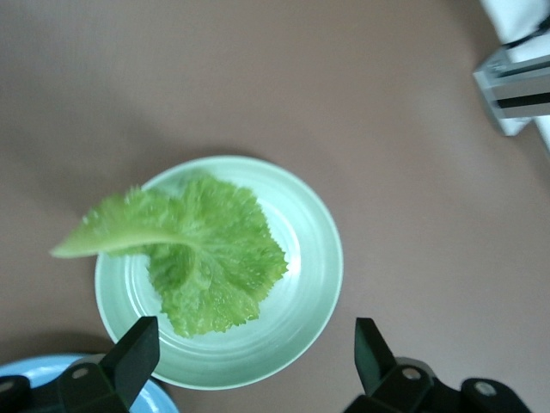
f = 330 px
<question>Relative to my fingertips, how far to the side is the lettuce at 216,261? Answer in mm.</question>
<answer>39 mm to the left</answer>
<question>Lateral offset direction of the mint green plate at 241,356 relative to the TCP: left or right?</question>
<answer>left</answer>
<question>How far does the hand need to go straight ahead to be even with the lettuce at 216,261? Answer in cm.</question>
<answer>10.5 cm</answer>
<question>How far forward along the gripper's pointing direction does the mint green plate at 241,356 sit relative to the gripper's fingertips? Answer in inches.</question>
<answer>5.0 in</answer>
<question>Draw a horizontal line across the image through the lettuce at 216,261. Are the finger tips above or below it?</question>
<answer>below</answer>
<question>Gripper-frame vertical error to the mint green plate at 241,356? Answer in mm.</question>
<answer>81 mm down</answer>
